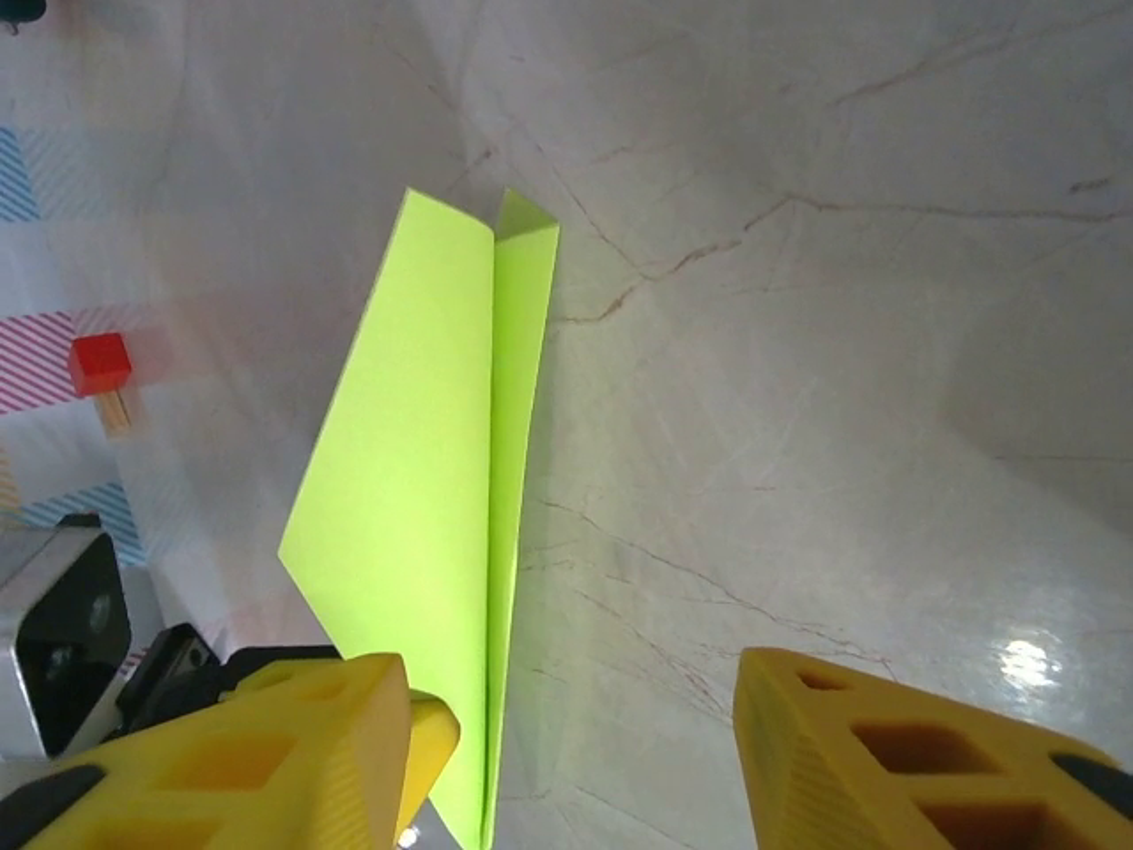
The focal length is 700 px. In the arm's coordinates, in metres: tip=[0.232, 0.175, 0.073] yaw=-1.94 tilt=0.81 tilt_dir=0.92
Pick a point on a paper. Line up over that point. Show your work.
Paper: at (402, 526)
Where the gripper would land: (800, 544)
Error right in the picture ≈ -0.081 m
Error up in the picture ≈ -0.008 m (measured in the arm's xy plane; from this camera angle, the point appears above the landing spot)
Picture right, in the arm's axes = (cos(yaw), sin(yaw)) = (cos(-1.94), sin(-1.94)) = (-0.361, -0.933)
Picture up, in the arm's axes = (-sin(yaw), cos(yaw)) = (0.933, -0.361)
Move = error right * picture right + error up * picture up = -0.081 * (-0.361, -0.933) + (-0.008) * (0.933, -0.361) = (0.022, 0.078) m
Target = tip + move = (0.232, 0.175) + (0.022, 0.078) = (0.254, 0.253) m
Length of the move = sqrt(0.022^2 + 0.078^2) = 0.081 m
Lined up already (within 0.02 m)? 0.081 >= 0.02, so no
